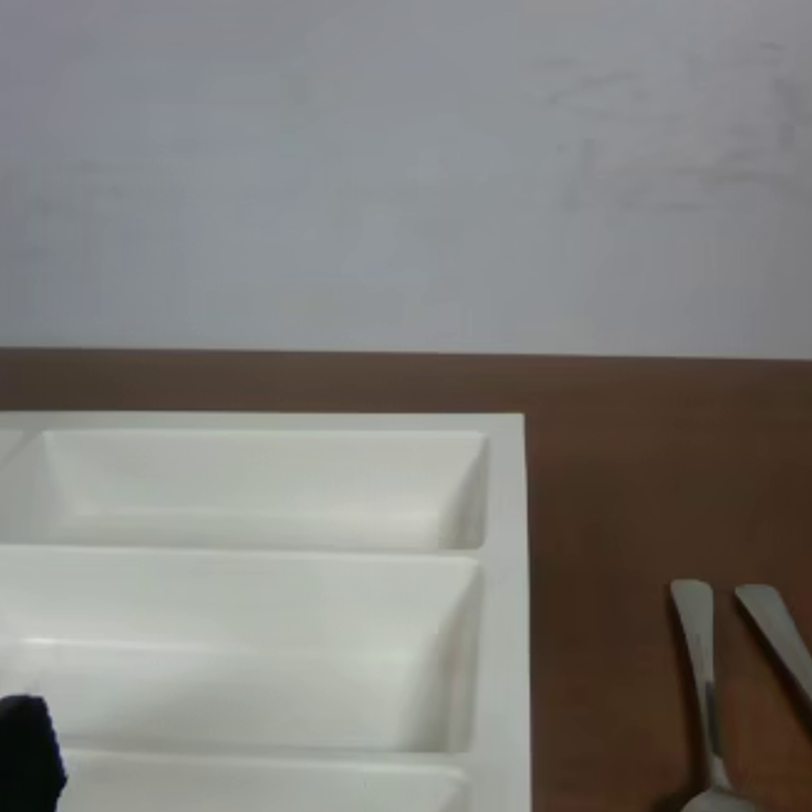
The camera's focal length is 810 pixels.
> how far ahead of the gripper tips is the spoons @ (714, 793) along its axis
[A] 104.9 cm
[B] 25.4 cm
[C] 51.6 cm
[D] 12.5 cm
[D]
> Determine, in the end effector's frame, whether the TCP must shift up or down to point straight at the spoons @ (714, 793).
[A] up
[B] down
[B]
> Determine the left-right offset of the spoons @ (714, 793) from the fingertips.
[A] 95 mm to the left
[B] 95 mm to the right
[B]
